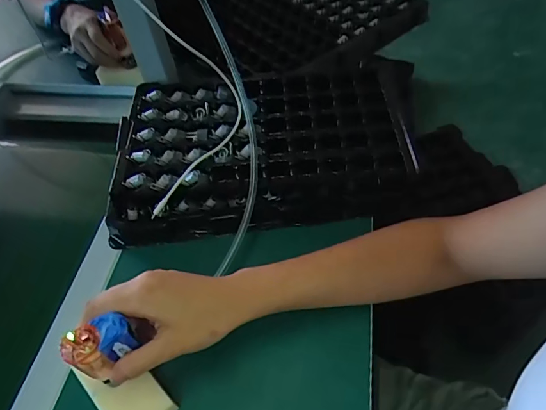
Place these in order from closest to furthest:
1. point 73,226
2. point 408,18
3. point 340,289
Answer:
point 340,289, point 408,18, point 73,226

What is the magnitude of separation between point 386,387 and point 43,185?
670 mm

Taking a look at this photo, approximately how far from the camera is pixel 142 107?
1.819ft

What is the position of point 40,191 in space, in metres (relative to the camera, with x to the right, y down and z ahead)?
(-0.432, -0.024, 0.752)

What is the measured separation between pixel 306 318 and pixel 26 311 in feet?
2.285

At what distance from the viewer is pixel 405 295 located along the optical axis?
414mm

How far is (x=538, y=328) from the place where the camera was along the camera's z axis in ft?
2.863

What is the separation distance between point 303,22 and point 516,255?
1.941 ft

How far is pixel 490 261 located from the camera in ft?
1.176

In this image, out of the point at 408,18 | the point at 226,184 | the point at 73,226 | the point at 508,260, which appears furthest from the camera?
the point at 73,226

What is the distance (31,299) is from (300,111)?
0.686 metres

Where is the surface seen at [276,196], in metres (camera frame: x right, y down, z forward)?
(0.004, -0.010, 0.482)

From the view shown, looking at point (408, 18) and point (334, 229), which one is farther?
point (408, 18)

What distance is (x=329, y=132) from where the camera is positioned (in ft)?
1.657

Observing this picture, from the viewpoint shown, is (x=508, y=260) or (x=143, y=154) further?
(x=143, y=154)

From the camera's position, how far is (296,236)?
505 mm

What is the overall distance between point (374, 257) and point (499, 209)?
0.394 ft

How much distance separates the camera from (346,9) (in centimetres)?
75.6

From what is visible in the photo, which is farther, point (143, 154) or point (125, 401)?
point (143, 154)

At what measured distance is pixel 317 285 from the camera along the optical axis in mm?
387

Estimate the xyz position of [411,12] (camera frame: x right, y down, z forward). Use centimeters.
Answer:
(24.4, -33.9, 71.2)

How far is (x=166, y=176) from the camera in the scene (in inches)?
18.55

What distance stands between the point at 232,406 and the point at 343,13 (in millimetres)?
685
